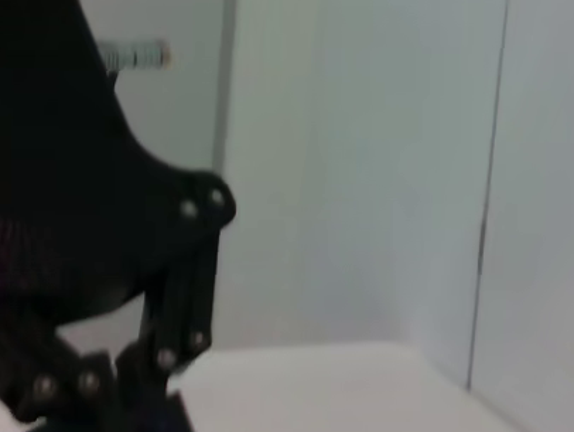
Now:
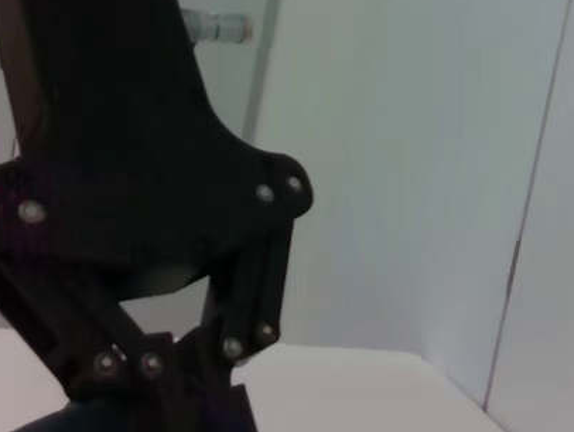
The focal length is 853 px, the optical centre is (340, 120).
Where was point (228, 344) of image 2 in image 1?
[161, 356]
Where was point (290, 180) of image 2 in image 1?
[213, 194]
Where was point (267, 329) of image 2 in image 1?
[199, 337]
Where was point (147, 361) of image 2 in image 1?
[84, 380]
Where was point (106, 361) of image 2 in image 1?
[45, 385]
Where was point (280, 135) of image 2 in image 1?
[248, 141]
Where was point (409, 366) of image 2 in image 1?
[390, 355]
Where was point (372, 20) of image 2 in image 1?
[325, 20]
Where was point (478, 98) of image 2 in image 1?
[432, 87]
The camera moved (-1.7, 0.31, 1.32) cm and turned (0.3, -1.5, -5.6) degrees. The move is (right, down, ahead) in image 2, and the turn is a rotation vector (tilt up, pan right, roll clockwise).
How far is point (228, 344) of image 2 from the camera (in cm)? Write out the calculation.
Match in image 1: (161, 356)
Lens distortion: small
With the camera's turn undone = (161, 356) rotated by (-0.3, 1.5, 5.6) degrees = (162, 342)
Disparity in x = 162 - 228 = -66 px
Pixels from centre = 162 - 340 = -178 px
Depth = (focal length × move right - pixels from centre × move ahead) / disparity = (853 × (-1.7) - (-178) × 1.32) / (-66) = (-1450.1 - (-234.96)) / (-66) = -1215.14 / (-66) = 18.4 cm
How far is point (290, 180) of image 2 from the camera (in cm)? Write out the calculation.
Match in image 1: (213, 194)
Lens distortion: small
With the camera's turn undone = (213, 194) rotated by (-0.3, 1.5, 5.6) degrees = (229, 187)
Disparity in x = 229 - 290 = -61 px
Pixels from centre = 229 - 340 = -111 px
Depth = (focal length × move right - pixels from centre × move ahead) / disparity = (853 × (-1.7) - (-111) × 1.32) / (-61) = (-1450.1 - (-146.52)) / (-61) = -1303.58 / (-61) = 21.4 cm
